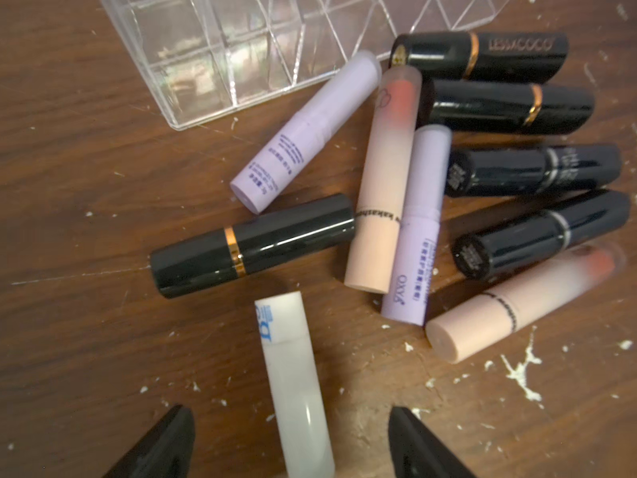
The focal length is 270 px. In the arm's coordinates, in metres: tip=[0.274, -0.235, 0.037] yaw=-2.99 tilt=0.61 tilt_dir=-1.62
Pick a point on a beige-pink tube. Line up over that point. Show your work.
Beige-pink tube: pixel (391, 136)
Spot straight below the gripper: (285, 405)
Offset right in the picture ≈ 0.048 m
Offset up in the picture ≈ 0.103 m
Picture right, in the arm's axes = (cos(yaw), sin(yaw)) = (cos(-2.99), sin(-2.99)) = (-0.989, -0.151)
Picture up, in the arm's axes = (-sin(yaw), cos(yaw)) = (0.151, -0.989)
Move = offset right · picture right + offset up · picture up = 0.048 · (-0.989, -0.151) + 0.103 · (0.151, -0.989) = (-0.032, -0.109) m
Goal = tip + move = (0.274, -0.235) + (-0.032, -0.109) = (0.242, -0.344) m
Length of the move = √((-0.032)² + (-0.109)²) = 0.114 m
Lined up before the move (within 0.02 m)? 0.114 ≥ 0.02, so no
